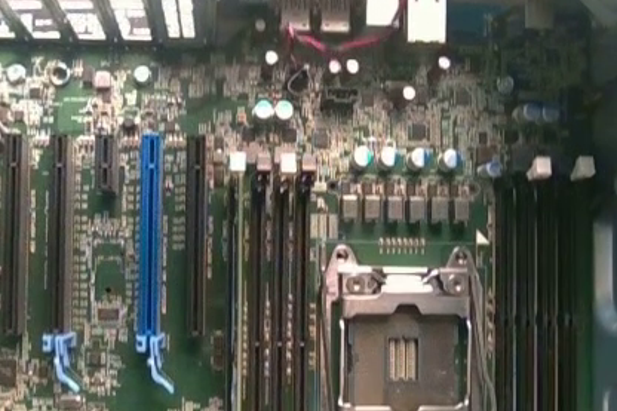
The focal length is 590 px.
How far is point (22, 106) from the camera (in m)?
0.272
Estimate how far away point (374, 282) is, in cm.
27.0
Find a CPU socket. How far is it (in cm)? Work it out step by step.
Position in the image: (405, 396)
Edge pixels: (322, 357), (484, 357)
Size in pixels = 484 − 322 = 162 px
Physical size ≈ 7.6 cm
Depth = focal length × physical size ÷ size in pixels = 590 × 7.6 ÷ 162 = 27.7 cm
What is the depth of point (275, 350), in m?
0.269
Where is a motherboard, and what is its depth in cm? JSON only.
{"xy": [252, 252], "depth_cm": 27.1}
